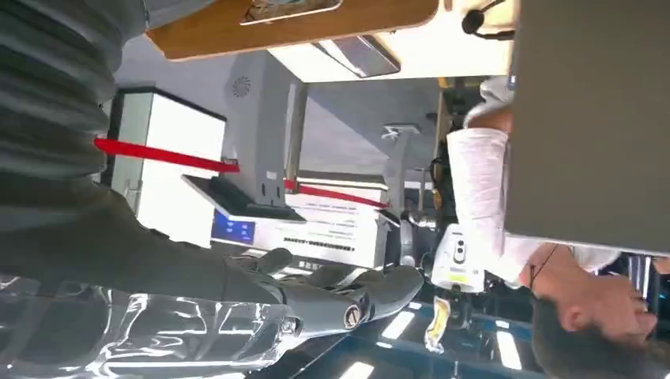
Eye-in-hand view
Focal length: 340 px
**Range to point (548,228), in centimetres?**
21.1

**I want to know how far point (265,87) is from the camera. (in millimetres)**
1345

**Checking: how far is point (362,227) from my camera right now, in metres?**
6.833

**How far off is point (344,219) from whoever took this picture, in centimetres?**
694.9

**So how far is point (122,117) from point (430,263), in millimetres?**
2766

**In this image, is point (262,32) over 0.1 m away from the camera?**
yes

